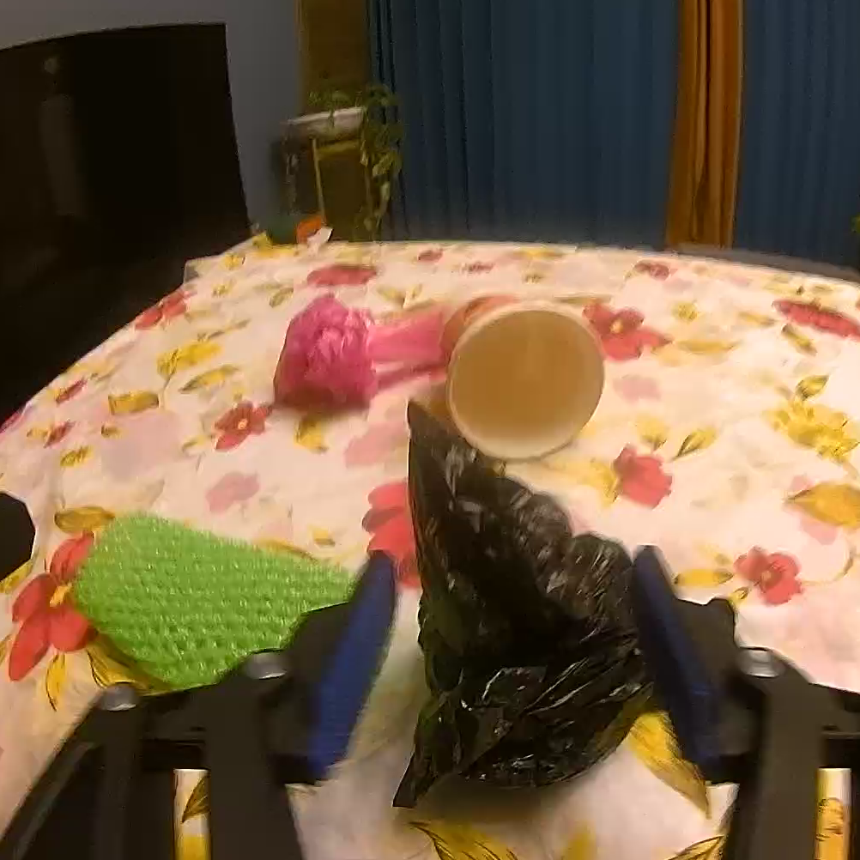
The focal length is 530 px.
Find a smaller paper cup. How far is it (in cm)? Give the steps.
Location: (524, 373)
Endpoints: (447, 377), (603, 383)
Size in the image = √((603 − 447)² + (383 − 377)²) = 156 px
True size ≈ 7.0 cm
Depth = focal length × true size ÷ size in the image = 530 × 7.0 ÷ 156 = 23.8 cm
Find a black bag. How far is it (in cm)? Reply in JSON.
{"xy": [524, 621], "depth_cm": 10.6}
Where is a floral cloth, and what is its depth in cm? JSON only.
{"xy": [820, 466], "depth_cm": 23.1}
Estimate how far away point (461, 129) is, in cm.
256.6
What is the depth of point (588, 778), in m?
0.13
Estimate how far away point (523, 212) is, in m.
2.79
